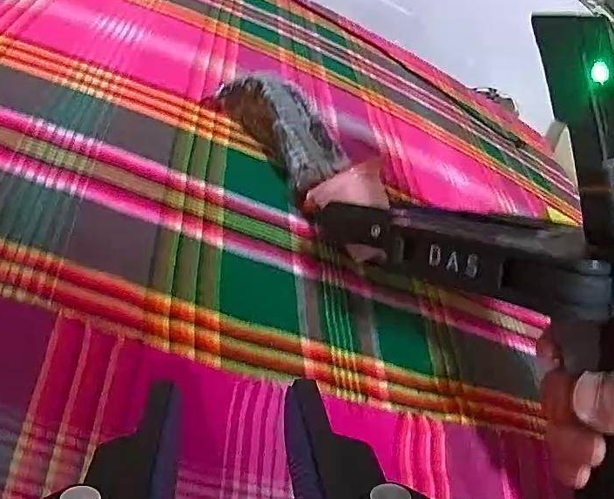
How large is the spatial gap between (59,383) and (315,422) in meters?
0.094

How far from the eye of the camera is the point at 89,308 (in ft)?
0.573

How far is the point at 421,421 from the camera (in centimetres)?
22.2

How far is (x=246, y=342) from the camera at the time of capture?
0.663ft

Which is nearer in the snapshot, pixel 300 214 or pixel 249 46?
pixel 300 214

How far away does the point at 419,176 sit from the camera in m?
0.379

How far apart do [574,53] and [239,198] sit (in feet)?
0.546

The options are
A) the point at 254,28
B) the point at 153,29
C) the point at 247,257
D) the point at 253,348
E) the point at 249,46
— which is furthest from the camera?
the point at 254,28

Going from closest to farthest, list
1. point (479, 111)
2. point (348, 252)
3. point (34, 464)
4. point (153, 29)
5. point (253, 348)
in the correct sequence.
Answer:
point (34, 464) < point (253, 348) < point (348, 252) < point (153, 29) < point (479, 111)

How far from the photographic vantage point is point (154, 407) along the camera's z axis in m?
0.103

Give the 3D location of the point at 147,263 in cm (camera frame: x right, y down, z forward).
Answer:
(-6.2, 0.5, 20.2)

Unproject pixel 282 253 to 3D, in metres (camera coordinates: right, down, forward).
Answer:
(-0.011, 0.002, 0.248)

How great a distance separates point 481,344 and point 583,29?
182mm

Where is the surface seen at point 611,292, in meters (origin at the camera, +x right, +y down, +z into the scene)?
(0.096, 0.012, 0.148)

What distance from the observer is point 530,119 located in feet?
2.913

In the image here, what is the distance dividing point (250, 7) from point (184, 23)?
0.377 ft

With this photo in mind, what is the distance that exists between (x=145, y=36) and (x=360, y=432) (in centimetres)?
27.7

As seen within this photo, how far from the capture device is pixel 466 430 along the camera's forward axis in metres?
0.233

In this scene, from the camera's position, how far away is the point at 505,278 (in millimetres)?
166

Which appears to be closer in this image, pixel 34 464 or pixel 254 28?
pixel 34 464

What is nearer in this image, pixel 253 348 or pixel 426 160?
pixel 253 348

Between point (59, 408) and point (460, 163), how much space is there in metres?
0.386

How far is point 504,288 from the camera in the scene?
0.543ft
